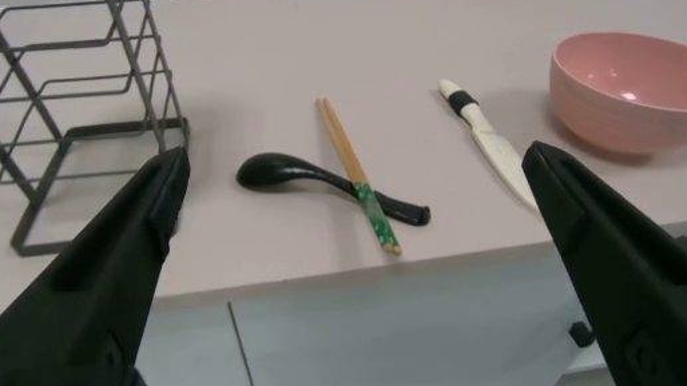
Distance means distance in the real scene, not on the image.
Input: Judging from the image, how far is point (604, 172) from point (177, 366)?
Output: 16.5 in
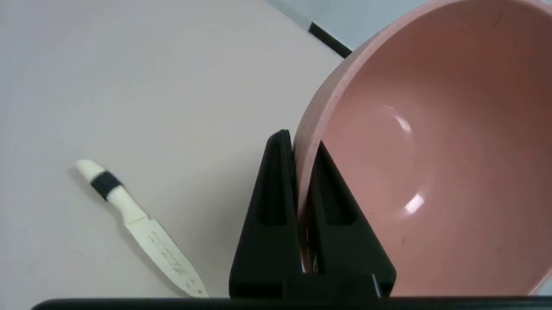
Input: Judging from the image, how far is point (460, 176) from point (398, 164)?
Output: 1.4 in
